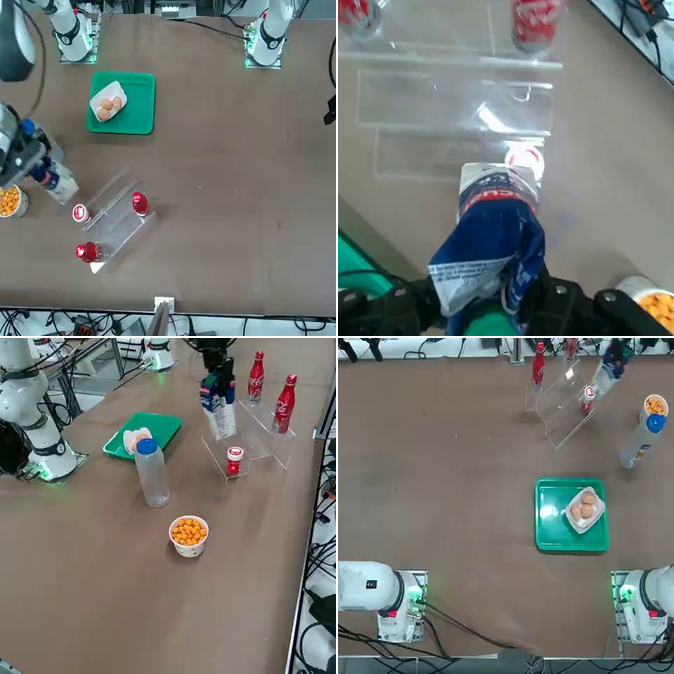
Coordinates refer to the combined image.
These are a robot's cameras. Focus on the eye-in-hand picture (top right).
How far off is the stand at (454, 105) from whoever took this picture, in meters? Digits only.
0.486
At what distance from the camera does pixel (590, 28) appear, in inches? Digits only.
18.7
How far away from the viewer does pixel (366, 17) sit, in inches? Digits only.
11.8
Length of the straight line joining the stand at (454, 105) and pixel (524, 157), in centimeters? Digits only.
18.6
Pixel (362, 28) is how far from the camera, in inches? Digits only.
12.1
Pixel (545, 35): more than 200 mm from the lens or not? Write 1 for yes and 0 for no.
1
